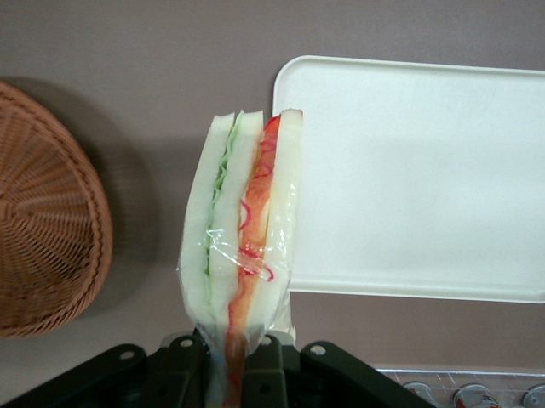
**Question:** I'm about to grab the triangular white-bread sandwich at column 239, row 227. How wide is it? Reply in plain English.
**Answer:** Something like 45 mm.

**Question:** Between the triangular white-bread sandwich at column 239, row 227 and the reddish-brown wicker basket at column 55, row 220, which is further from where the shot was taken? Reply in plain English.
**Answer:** The reddish-brown wicker basket, I'd say.

